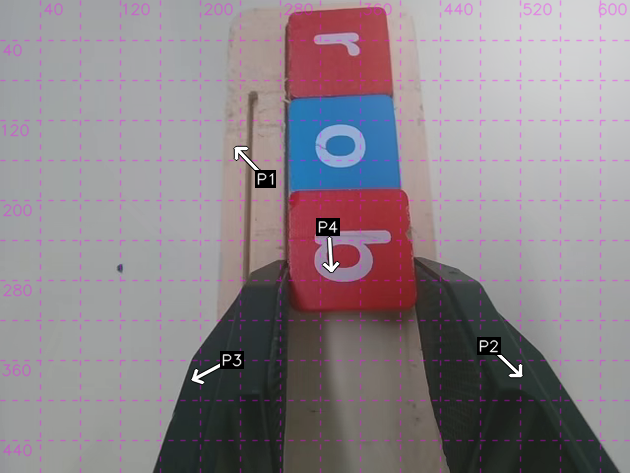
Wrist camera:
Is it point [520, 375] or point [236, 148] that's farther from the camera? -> point [236, 148]
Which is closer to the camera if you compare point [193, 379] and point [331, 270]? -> point [193, 379]
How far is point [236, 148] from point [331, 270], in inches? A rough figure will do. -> 2 inches
